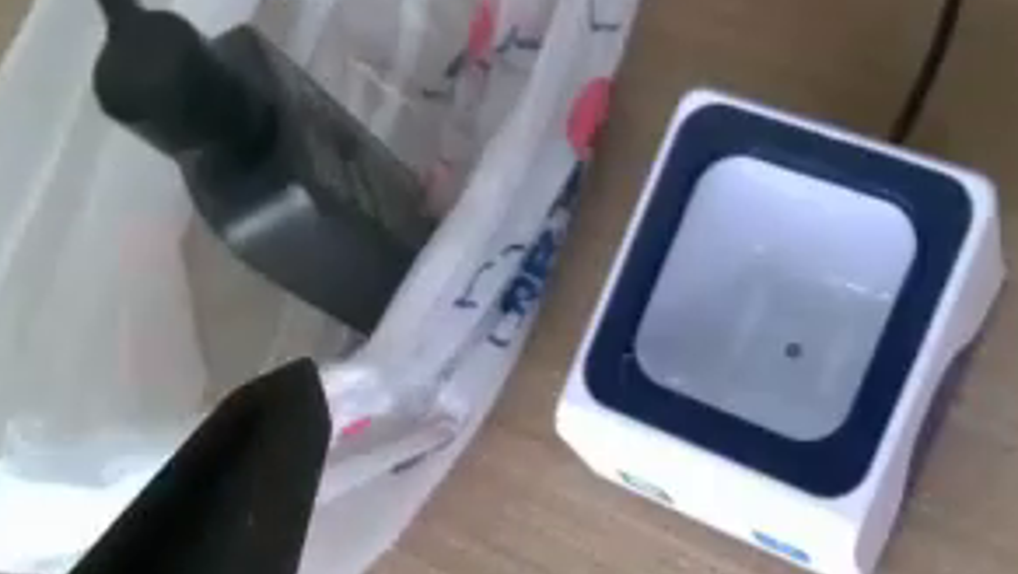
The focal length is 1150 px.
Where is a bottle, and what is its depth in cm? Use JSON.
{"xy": [260, 148], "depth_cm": 31.1}
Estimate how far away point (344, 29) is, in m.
0.423
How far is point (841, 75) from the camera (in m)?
0.398
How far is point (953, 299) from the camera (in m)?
0.300
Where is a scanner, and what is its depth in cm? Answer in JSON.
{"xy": [781, 323], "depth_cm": 31.4}
